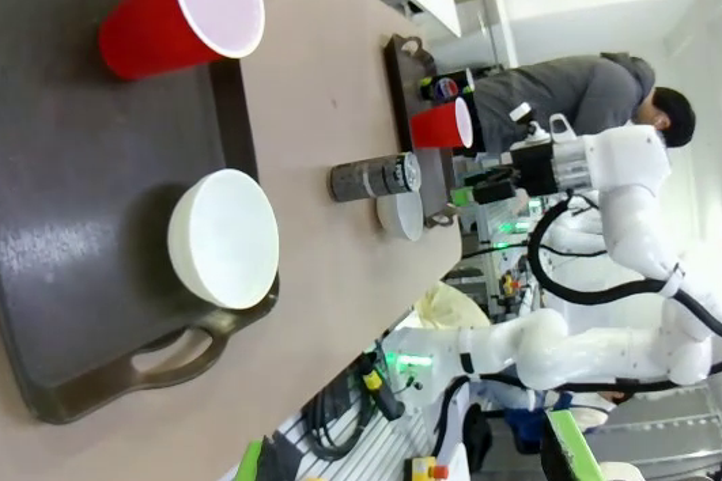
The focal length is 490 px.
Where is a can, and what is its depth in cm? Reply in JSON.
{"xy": [388, 174], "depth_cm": 59.6}
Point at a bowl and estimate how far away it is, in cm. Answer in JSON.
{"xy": [222, 235], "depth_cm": 39.2}
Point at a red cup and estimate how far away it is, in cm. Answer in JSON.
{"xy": [180, 34], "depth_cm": 27.1}
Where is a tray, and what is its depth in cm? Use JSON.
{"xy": [83, 158], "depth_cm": 31.1}
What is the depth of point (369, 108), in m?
0.80
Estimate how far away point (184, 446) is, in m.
0.39
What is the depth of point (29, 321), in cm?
25.7
